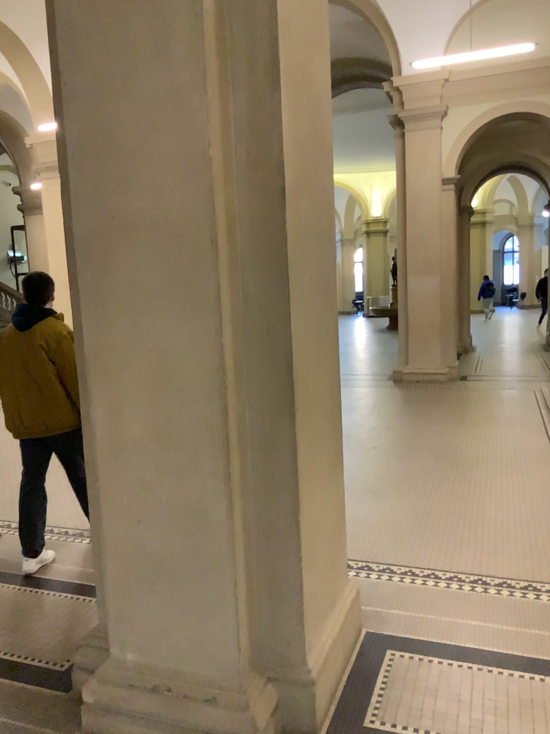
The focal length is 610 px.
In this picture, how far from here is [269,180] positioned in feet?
6.63

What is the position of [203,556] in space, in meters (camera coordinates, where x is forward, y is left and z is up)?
(2.09, 0.24, -0.68)

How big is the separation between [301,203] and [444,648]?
1.98 meters

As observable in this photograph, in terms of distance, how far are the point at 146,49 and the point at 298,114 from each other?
0.58 m

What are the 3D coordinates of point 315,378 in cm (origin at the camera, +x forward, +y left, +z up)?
(238, -16, -8)

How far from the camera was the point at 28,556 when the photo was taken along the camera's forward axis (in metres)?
3.68

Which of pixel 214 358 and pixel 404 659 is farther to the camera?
pixel 404 659

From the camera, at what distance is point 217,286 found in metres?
2.01

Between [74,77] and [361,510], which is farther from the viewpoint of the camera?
[361,510]

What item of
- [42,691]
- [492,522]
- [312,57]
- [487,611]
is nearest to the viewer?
[312,57]

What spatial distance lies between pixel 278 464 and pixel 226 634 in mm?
607

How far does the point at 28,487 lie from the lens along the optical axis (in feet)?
12.0

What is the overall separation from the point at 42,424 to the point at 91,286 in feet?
5.89

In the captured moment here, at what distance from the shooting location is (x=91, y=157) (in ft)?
6.68

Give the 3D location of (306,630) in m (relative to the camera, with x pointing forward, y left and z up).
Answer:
(2.30, -0.12, -1.03)

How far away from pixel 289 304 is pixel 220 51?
2.78 feet

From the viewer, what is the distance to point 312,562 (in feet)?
7.75

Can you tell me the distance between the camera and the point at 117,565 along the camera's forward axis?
223 centimetres

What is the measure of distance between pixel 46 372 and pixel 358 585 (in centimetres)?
213

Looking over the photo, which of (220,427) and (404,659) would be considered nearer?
(220,427)

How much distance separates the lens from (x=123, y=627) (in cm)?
225

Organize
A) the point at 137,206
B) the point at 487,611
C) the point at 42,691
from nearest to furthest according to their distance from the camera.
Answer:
the point at 137,206 < the point at 42,691 < the point at 487,611

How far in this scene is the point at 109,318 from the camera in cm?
209
